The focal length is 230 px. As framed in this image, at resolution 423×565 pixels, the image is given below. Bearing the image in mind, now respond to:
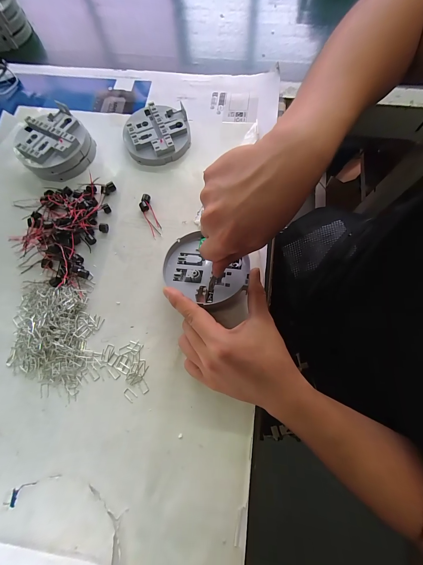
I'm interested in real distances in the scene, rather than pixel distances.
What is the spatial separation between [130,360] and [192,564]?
0.658 feet

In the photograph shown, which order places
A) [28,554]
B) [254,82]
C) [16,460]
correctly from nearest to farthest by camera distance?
[28,554] → [16,460] → [254,82]

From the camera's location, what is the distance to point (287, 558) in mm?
877

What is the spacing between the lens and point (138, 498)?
237mm

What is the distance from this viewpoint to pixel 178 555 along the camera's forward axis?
0.22 meters

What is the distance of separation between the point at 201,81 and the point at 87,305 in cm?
41.5

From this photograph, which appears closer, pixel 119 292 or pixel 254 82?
pixel 119 292

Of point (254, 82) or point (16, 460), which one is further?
point (254, 82)

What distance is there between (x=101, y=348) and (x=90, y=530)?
17.6 cm

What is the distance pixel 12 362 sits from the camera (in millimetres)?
279

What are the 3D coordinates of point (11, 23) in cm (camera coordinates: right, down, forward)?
(-37.9, -49.0, 43.5)

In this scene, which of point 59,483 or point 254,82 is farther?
point 254,82

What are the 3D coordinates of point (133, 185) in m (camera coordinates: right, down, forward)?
(-0.117, -0.146, 0.344)

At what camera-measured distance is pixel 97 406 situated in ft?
0.87

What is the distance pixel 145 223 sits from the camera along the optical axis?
12.94 inches

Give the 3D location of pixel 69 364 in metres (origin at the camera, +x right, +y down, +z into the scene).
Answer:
(-0.169, 0.098, 0.273)

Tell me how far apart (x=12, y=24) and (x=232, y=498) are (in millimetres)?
841

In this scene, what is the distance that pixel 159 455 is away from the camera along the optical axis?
249 mm

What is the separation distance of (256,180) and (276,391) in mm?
191

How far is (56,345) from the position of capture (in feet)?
0.89

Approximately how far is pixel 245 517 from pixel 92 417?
7.48 inches

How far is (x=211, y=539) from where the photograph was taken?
0.734 ft

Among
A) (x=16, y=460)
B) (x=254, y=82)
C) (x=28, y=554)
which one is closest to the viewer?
(x=28, y=554)
